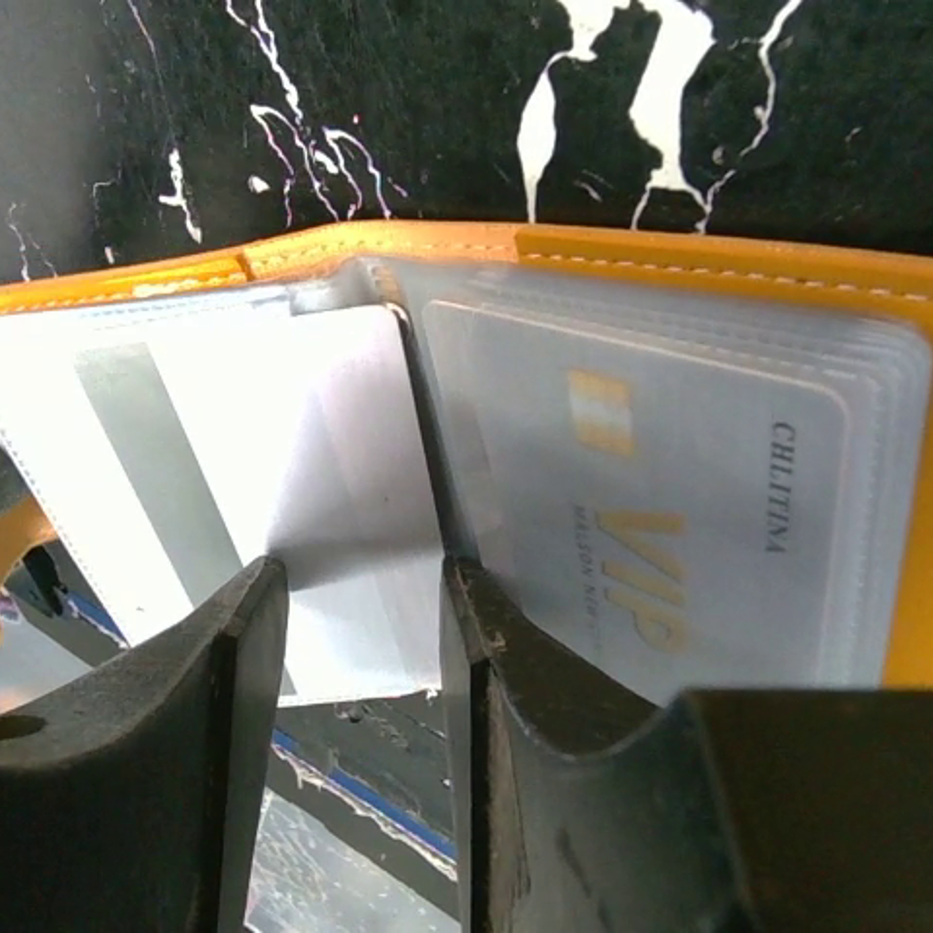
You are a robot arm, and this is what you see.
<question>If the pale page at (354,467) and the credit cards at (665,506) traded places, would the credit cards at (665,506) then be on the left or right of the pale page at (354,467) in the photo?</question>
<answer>left</answer>
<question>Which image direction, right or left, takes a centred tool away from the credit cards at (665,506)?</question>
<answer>left</answer>
